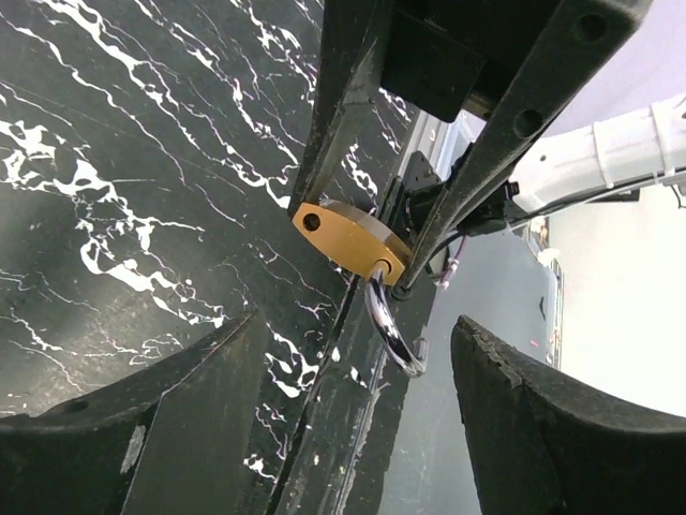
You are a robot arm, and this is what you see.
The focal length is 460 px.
> Do you think the point at x=223, y=221 or the point at x=640, y=274 is closer to the camera?
point at x=223, y=221
> Tell me which of the point at x=616, y=102 and the point at x=639, y=294 sits nearer to the lens.
point at x=616, y=102
> Distance from camera: which is greater, the point at x=412, y=326 or the point at x=278, y=341?
point at x=412, y=326
> I want to know how far the point at x=110, y=72 is from the camera. I need it in millimeters. Digits only.
332
> I want to know how far the point at x=278, y=341 is from the point at x=223, y=221. I need it in millimeters. Digits only.
109
> Calculate the distance from the point at x=616, y=102 to the point at x=639, y=294. I need it in millimeters. Digits only.
2237
> How far would I have to move to get from the point at x=110, y=72 to the point at x=412, y=326 in a straight line? I need it in millimeters. Digits only.
389
